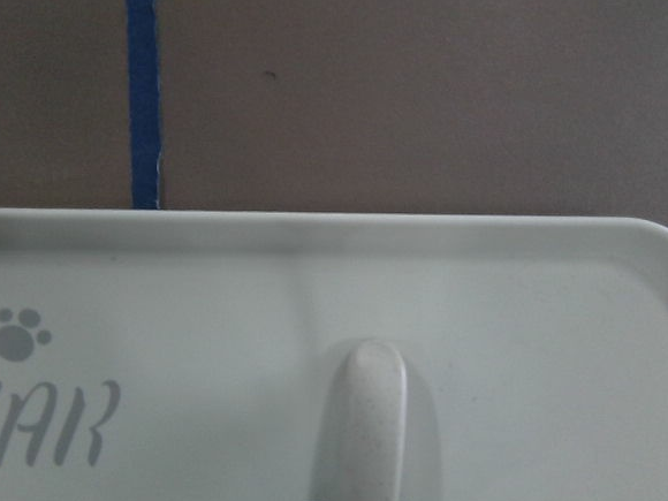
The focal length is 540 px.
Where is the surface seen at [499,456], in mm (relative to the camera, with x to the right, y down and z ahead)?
(50, 63, 164)

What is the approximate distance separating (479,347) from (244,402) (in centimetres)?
7.4

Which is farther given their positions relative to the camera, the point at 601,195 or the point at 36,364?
the point at 601,195

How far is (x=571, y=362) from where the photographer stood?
0.561ft

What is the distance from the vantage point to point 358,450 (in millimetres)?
152

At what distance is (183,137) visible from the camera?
17.1cm

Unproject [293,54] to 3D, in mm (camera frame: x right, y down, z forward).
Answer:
(-14, -65, 179)

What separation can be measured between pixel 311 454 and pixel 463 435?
0.05 metres

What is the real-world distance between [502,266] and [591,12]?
0.327 ft

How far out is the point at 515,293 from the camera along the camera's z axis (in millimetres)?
172

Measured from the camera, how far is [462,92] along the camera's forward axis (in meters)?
0.18

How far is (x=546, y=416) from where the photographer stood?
0.550 ft

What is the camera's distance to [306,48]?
0.589 ft

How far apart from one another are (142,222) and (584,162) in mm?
147

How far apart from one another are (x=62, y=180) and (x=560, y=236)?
15.8cm

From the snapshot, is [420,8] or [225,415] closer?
[225,415]

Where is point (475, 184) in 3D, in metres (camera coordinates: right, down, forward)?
(0.047, -0.022, 0.180)

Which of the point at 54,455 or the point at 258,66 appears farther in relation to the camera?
the point at 258,66

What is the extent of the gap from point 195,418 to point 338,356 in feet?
0.15

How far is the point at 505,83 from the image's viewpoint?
0.18 meters

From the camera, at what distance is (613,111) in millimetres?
188
